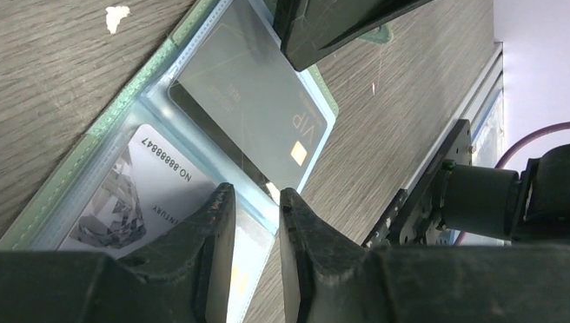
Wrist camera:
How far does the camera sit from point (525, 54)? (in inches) Its depth is about 22 inches.
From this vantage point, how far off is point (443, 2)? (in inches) Somewhere near 14 inches.
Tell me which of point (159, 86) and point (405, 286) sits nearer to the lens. Point (405, 286) is closer.
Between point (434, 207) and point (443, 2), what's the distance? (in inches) About 7 inches.
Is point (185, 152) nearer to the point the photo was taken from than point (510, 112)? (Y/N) Y
